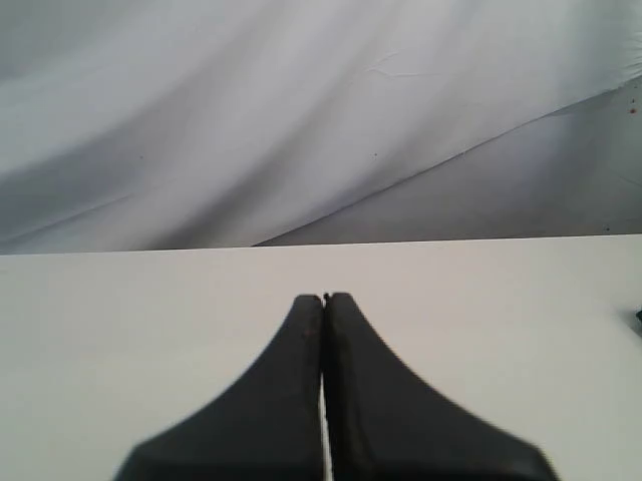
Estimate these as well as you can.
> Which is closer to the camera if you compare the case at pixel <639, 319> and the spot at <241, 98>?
case at pixel <639, 319>
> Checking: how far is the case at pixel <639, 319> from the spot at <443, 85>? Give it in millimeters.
515
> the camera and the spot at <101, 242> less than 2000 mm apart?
yes
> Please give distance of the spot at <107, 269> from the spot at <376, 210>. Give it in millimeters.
535
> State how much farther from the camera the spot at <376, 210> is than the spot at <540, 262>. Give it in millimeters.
345
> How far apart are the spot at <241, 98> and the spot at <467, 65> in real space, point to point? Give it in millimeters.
405
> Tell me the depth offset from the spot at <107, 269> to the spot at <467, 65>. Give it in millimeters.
235
